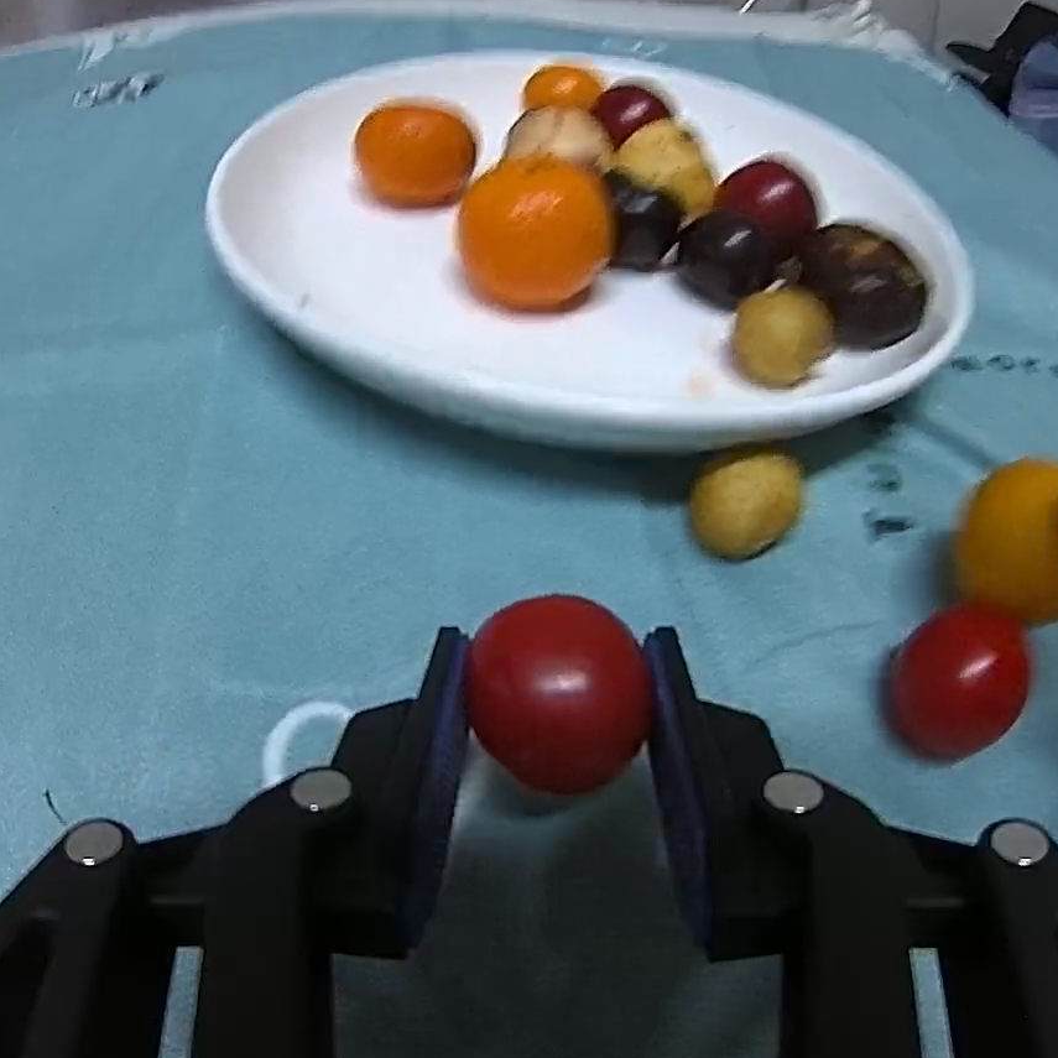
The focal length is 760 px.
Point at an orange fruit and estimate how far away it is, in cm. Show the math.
Pixel: (536, 229)
Edges: (455, 233), (611, 233)
Apparent size = 611 − 455 = 156 px
Real size ≈ 4.4 cm
Distance = focal length × real size ÷ apparent size = 760 × 4.4 ÷ 156 = 21.4 cm
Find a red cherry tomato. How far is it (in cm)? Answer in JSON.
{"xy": [962, 671], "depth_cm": 12.9}
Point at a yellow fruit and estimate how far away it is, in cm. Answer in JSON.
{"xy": [1017, 558], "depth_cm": 13.4}
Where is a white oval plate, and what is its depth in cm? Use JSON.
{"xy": [364, 280], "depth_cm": 22.7}
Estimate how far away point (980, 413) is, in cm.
22.4
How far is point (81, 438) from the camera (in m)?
0.174
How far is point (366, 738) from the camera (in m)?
0.092
